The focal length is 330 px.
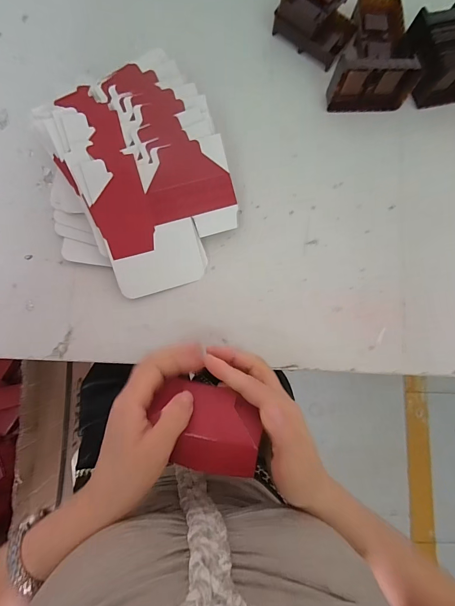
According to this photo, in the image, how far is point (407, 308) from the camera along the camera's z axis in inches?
15.03

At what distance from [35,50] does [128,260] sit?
0.973 ft

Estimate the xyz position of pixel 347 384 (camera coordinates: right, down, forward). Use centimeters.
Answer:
(39.0, 26.2, 107.3)

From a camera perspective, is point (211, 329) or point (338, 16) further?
point (338, 16)

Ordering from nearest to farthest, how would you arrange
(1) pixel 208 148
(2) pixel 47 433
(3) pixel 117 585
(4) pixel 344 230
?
(3) pixel 117 585 → (1) pixel 208 148 → (4) pixel 344 230 → (2) pixel 47 433

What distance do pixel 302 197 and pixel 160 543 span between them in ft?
1.19

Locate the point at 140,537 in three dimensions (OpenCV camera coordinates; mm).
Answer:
(-61, 163, 230)

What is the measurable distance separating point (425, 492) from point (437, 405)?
276 millimetres

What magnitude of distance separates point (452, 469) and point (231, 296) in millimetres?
1187

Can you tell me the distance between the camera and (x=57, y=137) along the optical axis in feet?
1.05

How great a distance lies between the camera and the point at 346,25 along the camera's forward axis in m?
0.41

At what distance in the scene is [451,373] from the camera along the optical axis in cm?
37.5

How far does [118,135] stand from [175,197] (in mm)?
84

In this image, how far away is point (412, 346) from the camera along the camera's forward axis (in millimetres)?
378

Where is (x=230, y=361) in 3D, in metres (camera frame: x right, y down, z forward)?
(0.002, 0.051, 0.289)

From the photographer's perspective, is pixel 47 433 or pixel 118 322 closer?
pixel 118 322

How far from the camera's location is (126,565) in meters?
0.21

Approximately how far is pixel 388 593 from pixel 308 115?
0.49m

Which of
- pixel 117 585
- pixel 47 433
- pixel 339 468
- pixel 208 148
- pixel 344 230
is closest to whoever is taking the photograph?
pixel 117 585

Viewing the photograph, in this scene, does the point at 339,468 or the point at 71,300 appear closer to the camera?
the point at 71,300

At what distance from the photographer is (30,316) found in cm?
35.2

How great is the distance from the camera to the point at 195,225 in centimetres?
35.8

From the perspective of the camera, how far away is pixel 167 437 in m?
0.25
